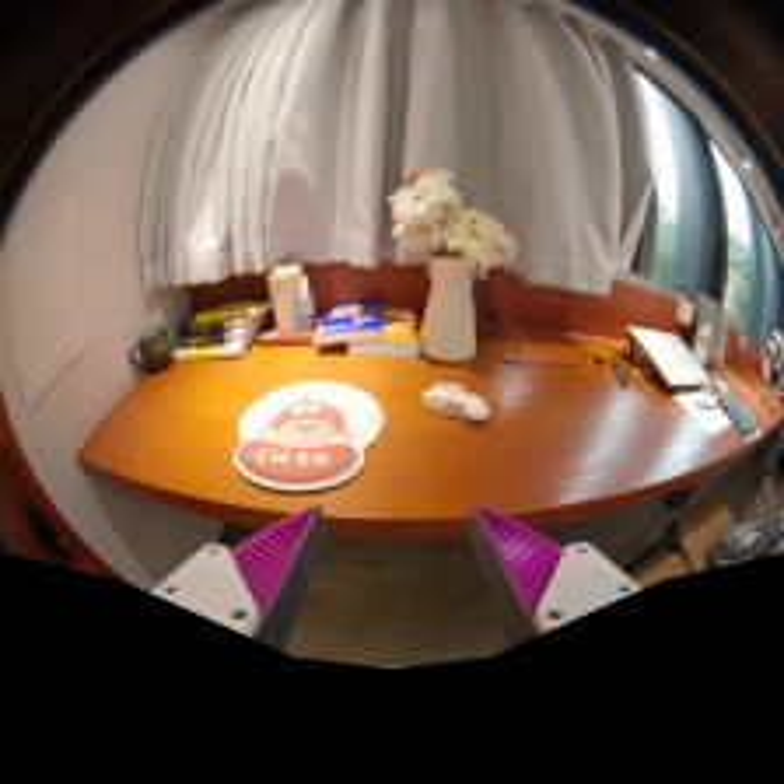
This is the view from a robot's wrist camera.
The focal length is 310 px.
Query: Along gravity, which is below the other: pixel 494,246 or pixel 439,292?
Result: pixel 439,292
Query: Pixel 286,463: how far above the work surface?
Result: 20 mm
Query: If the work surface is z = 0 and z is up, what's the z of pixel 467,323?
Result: 83 mm
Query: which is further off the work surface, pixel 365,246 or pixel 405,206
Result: pixel 405,206
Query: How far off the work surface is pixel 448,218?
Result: 291 mm
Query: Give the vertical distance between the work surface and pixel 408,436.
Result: 0 mm
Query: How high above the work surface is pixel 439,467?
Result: 0 mm
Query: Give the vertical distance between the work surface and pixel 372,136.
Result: 475 mm
